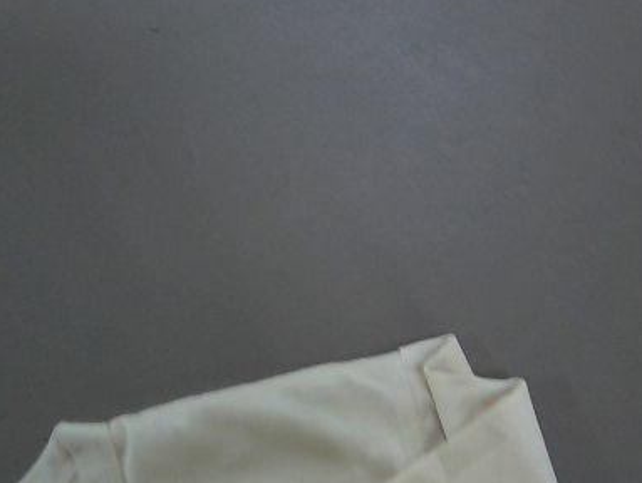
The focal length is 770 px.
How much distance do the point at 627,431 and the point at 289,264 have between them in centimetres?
14.0

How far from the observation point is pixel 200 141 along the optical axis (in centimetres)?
33.0

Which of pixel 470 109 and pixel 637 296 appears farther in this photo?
pixel 470 109

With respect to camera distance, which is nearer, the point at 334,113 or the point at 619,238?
the point at 619,238

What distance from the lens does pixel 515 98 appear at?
0.311 m

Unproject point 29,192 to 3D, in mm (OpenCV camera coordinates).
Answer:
(-124, -21, 338)

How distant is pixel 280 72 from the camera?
0.332 metres

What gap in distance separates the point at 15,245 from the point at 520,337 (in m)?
0.209

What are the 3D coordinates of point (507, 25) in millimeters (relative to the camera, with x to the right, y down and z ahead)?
(79, -91, 319)

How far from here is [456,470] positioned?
10.61 inches

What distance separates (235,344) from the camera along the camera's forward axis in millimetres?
306

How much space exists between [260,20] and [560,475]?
0.222 m

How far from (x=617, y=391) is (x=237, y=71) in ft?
0.660

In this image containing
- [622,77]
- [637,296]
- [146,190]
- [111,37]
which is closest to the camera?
[637,296]

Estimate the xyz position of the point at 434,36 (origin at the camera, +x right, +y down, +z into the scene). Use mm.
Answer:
(48, -88, 324)

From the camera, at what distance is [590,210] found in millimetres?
294

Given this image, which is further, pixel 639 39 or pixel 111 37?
pixel 111 37

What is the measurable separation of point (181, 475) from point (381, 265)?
107mm

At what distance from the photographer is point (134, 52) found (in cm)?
34.6

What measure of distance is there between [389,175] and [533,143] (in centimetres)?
5.9

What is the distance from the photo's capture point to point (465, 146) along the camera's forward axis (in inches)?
12.18

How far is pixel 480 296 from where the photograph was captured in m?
0.294

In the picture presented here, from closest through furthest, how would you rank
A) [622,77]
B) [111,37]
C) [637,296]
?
1. [637,296]
2. [622,77]
3. [111,37]
